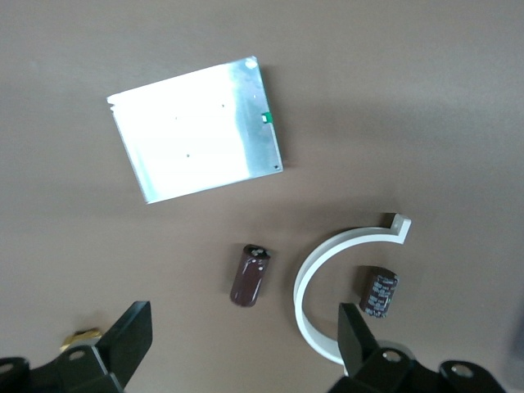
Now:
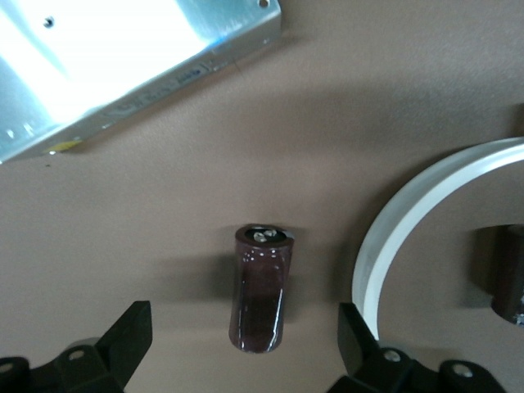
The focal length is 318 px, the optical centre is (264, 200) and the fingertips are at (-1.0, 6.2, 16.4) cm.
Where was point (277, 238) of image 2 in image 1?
[263, 254]
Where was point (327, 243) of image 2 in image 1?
[286, 260]
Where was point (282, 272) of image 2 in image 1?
[262, 271]
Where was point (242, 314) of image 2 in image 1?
[238, 287]
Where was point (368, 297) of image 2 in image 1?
[299, 290]
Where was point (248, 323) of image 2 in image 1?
[240, 292]
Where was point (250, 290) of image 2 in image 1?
[245, 277]
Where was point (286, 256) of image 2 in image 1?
[265, 264]
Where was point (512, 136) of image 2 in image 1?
[379, 226]
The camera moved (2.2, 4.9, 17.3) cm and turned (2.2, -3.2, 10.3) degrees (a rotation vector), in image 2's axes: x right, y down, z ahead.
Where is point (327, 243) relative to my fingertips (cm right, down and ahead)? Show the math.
Match in image 1: (286, 260)
Lens distortion: small
With the camera's turn undone = (286, 260) rotated by (-2.2, 3.2, -10.3) degrees = (316, 267)
Disparity in y = 267 − 243 = 24 px
Pixels from centre = 267 − 200 = 67 px
Depth = (focal length × move down − pixels from centre × move ahead) ÷ disparity = (318 × 4.9 − 67 × 17.3) ÷ 24 = (1558.2 − 1159.1) ÷ 24 = 399.1 ÷ 24 = 16.6 cm
Right of the camera = (x − centre x) × depth ÷ focal length = (327 − 264) × 16.6 ÷ 318 = 3.3 cm
Down from the camera = (y − centre y) × depth ÷ focal length = (243 − 200) × 16.6 ÷ 318 = 2.2 cm
From the fingertips = (right, down, depth) − fingertips = (3.3, 2.2, 16.6) − (-1.0, 6.2, 16.4) = (4.3, -4.0, 0.2) cm
Would closing now pinch that exact spot? no
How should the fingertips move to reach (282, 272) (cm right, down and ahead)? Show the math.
Match in image 1: (262, 271)
Lens distortion: small
With the camera's turn undone = (262, 271) rotated by (-2.2, 3.2, -10.3) degrees = (294, 282)
Disparity in x = 294 − 282 = 12 px
Pixels from centre = 294 − 264 = 30 px
Depth = (focal length × move right − pixels from centre × move ahead) ÷ disparity = (318 × 2.2 − 30 × 17.3) ÷ 12 = (699.6 − 519) ÷ 12 = 180.6 ÷ 12 = 15.0 cm
Right of the camera = (x − centre x) × depth ÷ focal length = (282 − 264) × 15.0 ÷ 318 = 0.8 cm
Down from the camera = (y − centre y) × depth ÷ focal length = (272 − 200) × 15.0 ÷ 318 = 3.4 cm
From the fingertips = (right, down, depth) − fingertips = (0.8, 3.4, 15.0) − (-1.0, 6.2, 16.4) = (1.8, -2.8, -1.4) cm
Would closing now pinch that exact spot? no
